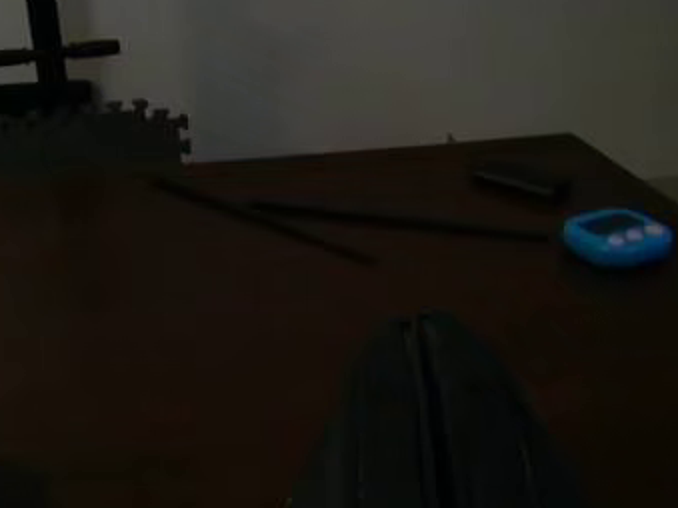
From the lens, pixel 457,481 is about 7.7 centimeters away.
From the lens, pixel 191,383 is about 42.7 centimeters away.
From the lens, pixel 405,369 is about 9.1 centimeters away.
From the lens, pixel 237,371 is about 43.6 centimeters away.
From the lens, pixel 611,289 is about 51.8 centimeters away.
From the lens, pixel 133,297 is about 50.8 centimeters away.
